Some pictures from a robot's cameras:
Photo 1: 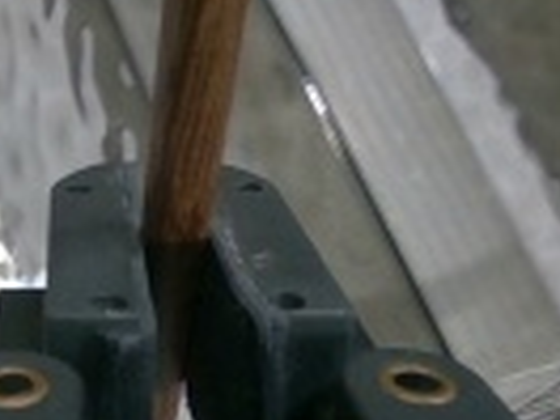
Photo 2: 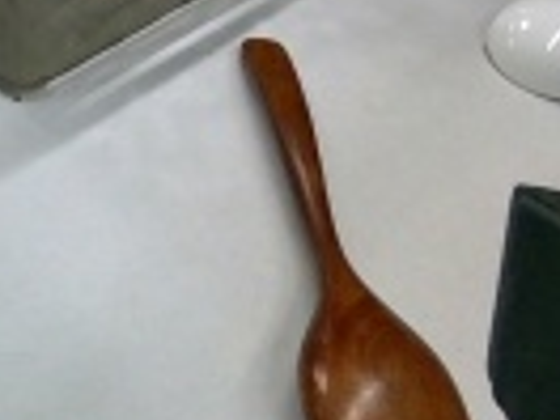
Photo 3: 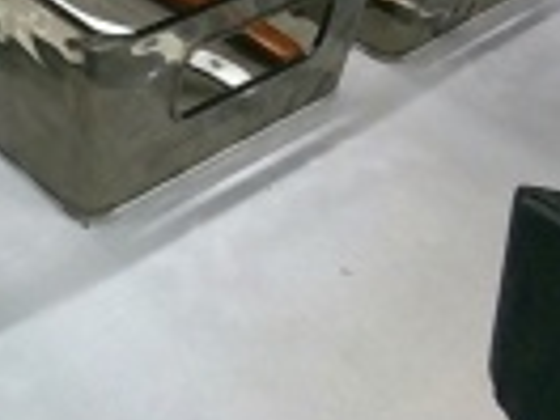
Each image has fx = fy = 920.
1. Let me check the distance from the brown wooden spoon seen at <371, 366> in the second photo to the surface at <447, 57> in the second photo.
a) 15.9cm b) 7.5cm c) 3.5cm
a
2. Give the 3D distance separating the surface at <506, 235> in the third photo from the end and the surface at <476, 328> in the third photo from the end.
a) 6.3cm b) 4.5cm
b
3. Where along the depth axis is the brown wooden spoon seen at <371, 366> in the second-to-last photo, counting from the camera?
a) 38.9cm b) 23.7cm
b
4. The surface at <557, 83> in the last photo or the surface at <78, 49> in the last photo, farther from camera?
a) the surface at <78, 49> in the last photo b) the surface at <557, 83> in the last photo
b
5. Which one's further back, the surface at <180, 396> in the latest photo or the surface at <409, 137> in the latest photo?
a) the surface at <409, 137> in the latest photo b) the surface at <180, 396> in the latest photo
a
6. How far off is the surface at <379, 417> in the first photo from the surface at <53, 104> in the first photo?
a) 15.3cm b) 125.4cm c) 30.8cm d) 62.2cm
a
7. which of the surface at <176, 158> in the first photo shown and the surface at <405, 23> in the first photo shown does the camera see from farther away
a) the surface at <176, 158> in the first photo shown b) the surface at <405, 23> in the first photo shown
b
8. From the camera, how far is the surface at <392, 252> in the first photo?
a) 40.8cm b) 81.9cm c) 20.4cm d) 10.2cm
c
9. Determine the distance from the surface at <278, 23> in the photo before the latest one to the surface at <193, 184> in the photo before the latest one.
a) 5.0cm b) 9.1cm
b
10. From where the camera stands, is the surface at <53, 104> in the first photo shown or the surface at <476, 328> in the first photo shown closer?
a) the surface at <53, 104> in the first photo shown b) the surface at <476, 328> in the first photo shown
a
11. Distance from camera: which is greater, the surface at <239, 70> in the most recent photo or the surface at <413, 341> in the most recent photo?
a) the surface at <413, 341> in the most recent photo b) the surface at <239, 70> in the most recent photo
b
